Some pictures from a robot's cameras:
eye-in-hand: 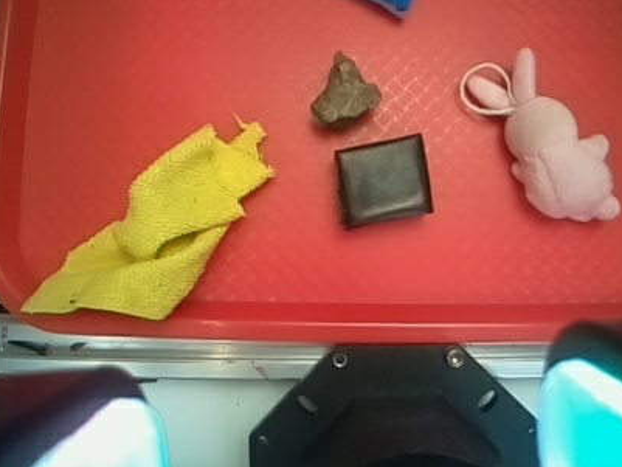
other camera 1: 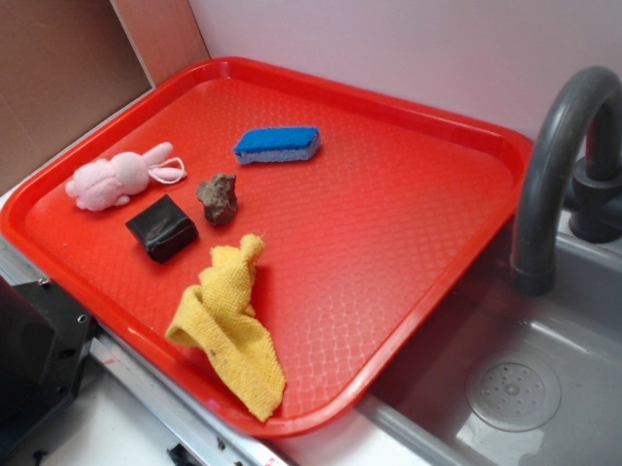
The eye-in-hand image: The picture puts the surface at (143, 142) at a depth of 294 millimeters.
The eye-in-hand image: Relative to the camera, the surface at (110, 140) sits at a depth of 294 millimeters.
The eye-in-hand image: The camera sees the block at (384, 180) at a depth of 266 millimeters.
